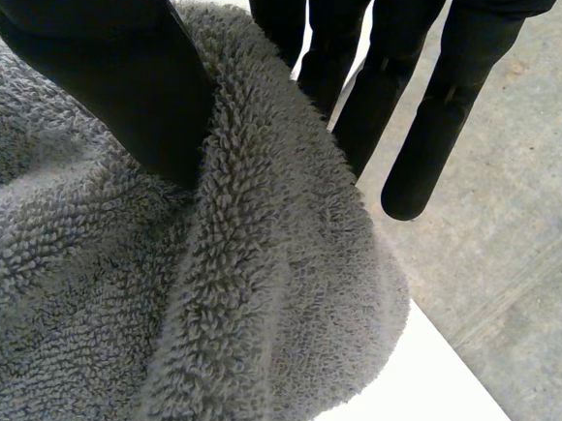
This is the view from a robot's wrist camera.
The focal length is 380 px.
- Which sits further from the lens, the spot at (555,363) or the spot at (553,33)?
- The spot at (553,33), it's more distant.
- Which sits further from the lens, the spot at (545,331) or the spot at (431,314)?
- The spot at (431,314), it's more distant.
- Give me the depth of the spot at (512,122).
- The depth is 62.3cm.
